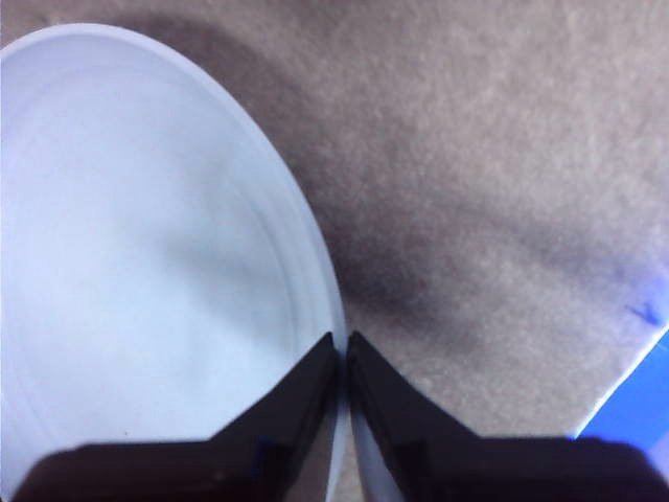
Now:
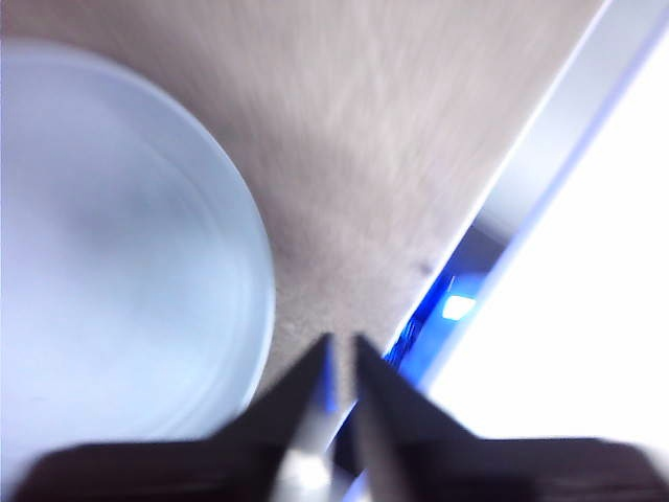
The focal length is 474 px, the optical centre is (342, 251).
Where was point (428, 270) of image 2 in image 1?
[652, 319]
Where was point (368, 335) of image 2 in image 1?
[545, 407]
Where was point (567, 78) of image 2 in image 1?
out of view
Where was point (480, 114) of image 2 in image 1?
out of view
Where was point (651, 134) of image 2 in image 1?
out of view
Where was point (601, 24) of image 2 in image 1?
out of view
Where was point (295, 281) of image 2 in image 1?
[435, 321]
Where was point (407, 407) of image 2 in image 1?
on the gripper
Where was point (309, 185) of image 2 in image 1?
[459, 185]
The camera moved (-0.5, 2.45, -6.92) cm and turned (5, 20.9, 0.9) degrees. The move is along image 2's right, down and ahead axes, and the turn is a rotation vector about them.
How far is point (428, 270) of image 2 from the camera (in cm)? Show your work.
In image 1: (652, 319)
Lens distortion: small
Without the rotation = (652, 319) rotated by (-5, -20.9, -0.9) degrees = (449, 346)
Parallax in y = 346 - 270 = 76 px
Pixels from centre = 346 - 251 = 95 px
Depth = (focal length * move down - pixels from centre * move ahead) / parallax = (474 * 2.45 - 95 * (-6.92)) / 76 = (1161.3 - (-657.4)) / 76 = 1818.7 / 76 = 23.9 cm
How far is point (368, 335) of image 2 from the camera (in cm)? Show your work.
In image 1: (545, 407)
Lens distortion: small
Without the rotation = (545, 407) rotated by (-5, -20.9, -0.9) degrees = (367, 438)
Parallax in y = 438 - 335 = 103 px
Pixels from centre = 438 - 251 = 187 px
Depth = (focal length * move down - pixels from centre * move ahead) / parallax = (474 * 2.45 - 187 * (-6.92)) / 103 = (1161.3 - (-1294.04)) / 103 = 2455.34 / 103 = 23.8 cm
